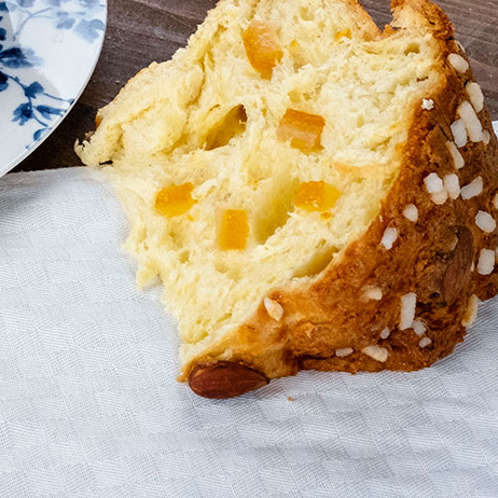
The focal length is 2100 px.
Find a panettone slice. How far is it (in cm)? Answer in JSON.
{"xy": [308, 182], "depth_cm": 56.1}
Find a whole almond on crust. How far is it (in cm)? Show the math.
Position in the image: (224, 379)
Edges: (187, 381), (268, 379)
Span in pixels = √((268 − 187)² + (381 − 379)²) = 81 px
Physical span ≈ 2.1 cm
Distance from the camera = focal length × physical span / span in pixels = 2100 × 2.1 / 81 = 54.4 cm
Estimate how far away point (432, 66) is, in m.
0.565
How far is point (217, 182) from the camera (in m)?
0.577
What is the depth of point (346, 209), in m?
0.552
